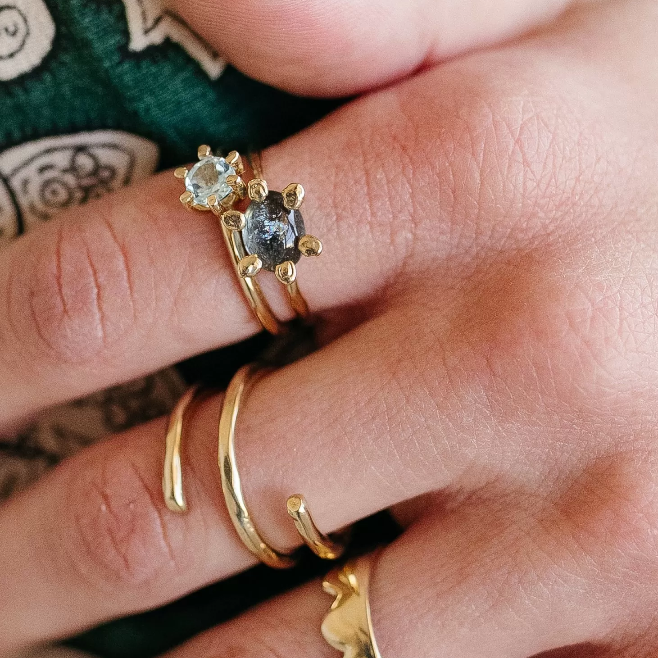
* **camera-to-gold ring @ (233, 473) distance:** 18 centimeters
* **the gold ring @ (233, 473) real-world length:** 2 centimeters
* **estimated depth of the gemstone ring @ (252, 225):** 17 centimeters
